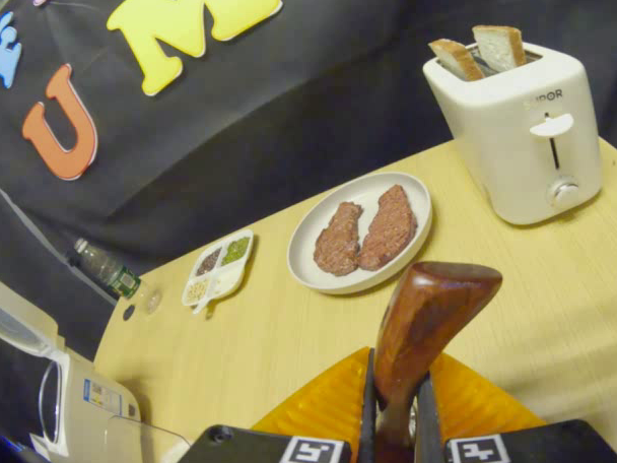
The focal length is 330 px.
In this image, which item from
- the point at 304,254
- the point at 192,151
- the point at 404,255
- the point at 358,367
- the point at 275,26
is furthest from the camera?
the point at 192,151

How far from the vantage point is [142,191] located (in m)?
0.759

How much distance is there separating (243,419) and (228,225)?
0.564 metres

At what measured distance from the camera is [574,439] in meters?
0.045

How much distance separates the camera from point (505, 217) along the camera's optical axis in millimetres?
279

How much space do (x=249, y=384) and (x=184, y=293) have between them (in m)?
0.287

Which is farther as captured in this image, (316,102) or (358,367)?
(316,102)

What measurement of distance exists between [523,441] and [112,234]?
3.406ft

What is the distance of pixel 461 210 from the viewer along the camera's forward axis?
0.346 metres

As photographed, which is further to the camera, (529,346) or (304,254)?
(304,254)

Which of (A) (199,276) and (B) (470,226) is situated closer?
(B) (470,226)

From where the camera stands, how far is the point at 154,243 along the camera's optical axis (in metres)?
0.864

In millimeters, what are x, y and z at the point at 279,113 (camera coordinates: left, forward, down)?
(67, 611, -263)

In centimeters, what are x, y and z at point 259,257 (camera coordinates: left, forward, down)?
(8.2, 53.3, 4.8)

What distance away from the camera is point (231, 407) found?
32.7 cm

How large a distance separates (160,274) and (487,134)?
78.6 cm

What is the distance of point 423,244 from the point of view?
0.344 meters

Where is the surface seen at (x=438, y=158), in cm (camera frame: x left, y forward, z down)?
(-19.1, 44.7, -12.4)

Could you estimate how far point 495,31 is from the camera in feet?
0.765

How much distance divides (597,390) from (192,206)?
32.40 inches

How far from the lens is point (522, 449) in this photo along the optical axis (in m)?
0.049

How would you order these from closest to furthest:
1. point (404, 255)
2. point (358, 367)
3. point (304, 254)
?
1. point (358, 367)
2. point (404, 255)
3. point (304, 254)

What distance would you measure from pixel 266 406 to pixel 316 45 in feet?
2.089
